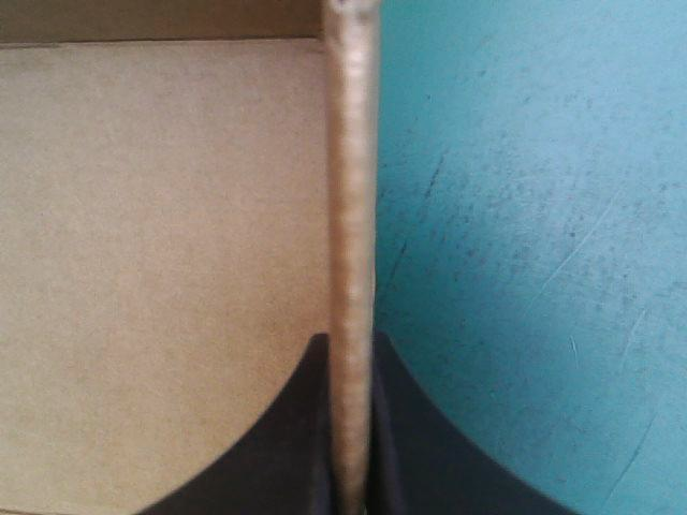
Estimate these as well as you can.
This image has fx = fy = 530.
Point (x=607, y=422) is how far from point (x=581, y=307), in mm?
It's about 56 mm.
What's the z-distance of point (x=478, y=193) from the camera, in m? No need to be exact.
Roughly 0.30 m.
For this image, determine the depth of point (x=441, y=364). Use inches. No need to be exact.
Around 11 in.
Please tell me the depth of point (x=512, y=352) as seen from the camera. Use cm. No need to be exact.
Maybe 28 cm.
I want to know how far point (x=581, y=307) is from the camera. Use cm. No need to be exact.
27 cm or so.
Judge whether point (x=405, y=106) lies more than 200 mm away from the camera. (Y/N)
Y
